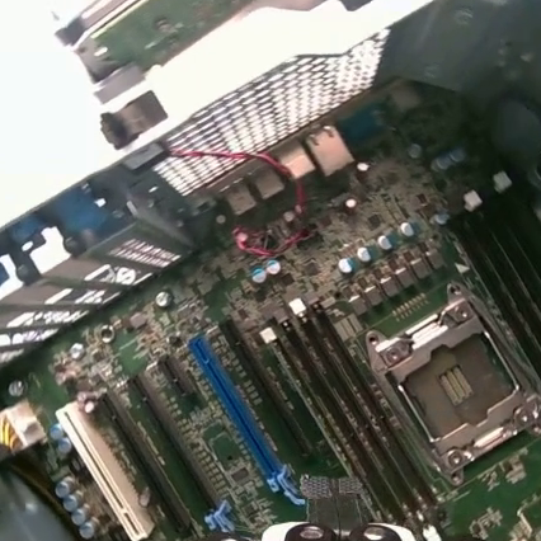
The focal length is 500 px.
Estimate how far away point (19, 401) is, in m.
0.293
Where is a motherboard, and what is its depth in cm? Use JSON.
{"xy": [409, 368], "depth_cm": 28.6}
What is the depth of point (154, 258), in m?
0.249
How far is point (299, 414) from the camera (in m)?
0.294
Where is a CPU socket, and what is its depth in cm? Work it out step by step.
Position in the image: (464, 391)
Endpoints: (419, 323), (497, 446)
Apparent size = √((497 − 419)² + (446 − 323)²) = 146 px
Physical size ≈ 8.5 cm
Depth = focal length × physical size ÷ apparent size = 500 × 8.5 ÷ 146 = 29.1 cm
